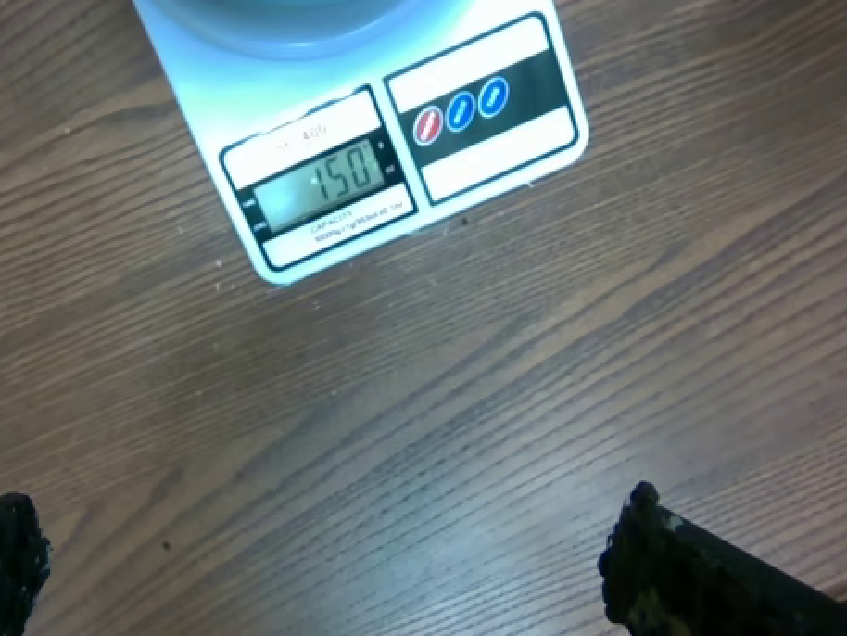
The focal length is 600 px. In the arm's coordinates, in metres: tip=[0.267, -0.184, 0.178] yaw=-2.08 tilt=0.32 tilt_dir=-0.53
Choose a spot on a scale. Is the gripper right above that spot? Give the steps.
Scale: pixel (493, 152)
Where the gripper would land: (334, 334)
Gap right in the picture ≈ 0.067 m
Gap up in the picture ≈ 0.081 m
Picture right, in the arm's axes = (cos(yaw), sin(yaw)) = (cos(-2.08), sin(-2.08)) = (-0.487, -0.873)
Picture up, in the arm's axes = (-sin(yaw), cos(yaw)) = (0.873, -0.487)
Move = gap right × picture right + gap up × picture up = 0.067 × (-0.487, -0.873) + 0.081 × (0.873, -0.487) = (0.038, -0.098) m
Target = tip + move = (0.267, -0.184) + (0.038, -0.098) = (0.305, -0.282) m
Length of the move = √(0.038² + (-0.098)²) = 0.105 m
Lined up (within 0.02 m)? 0.105 ≥ 0.02, so no
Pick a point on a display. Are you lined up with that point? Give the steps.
Display: pixel (323, 177)
Where the gripper would land: (334, 334)
Gap right in the picture ≈ -0.005 m
Gap up in the picture ≈ 0.071 m
Picture right, in the arm's axes = (cos(yaw), sin(yaw)) = (cos(-2.08), sin(-2.08)) = (-0.487, -0.873)
Picture up, in the arm's axes = (-sin(yaw), cos(yaw)) = (0.873, -0.487)
Move = gap right × picture right + gap up × picture up = -0.005 × (-0.487, -0.873) + 0.071 × (0.873, -0.487) = (0.064, -0.030) m
Target = tip + move = (0.267, -0.184) + (0.064, -0.030) = (0.331, -0.214) m
Length of the move = √(0.064² + (-0.030)²) = 0.071 m
Lined up (within 0.02 m)? 0.071 ≥ 0.02, so no
